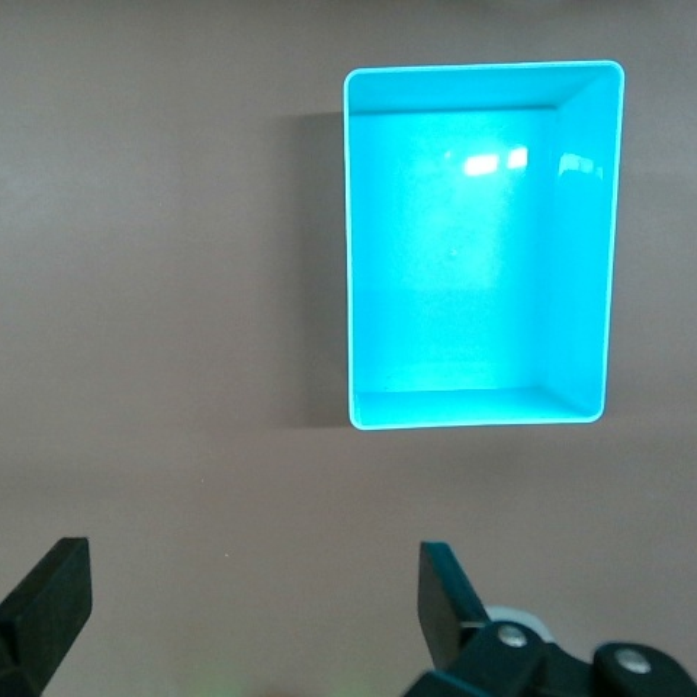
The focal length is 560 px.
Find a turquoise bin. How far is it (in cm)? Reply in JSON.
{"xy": [482, 167], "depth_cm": 58.7}
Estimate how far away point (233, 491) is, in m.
0.65
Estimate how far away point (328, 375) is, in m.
0.62
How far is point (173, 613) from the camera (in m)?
0.68
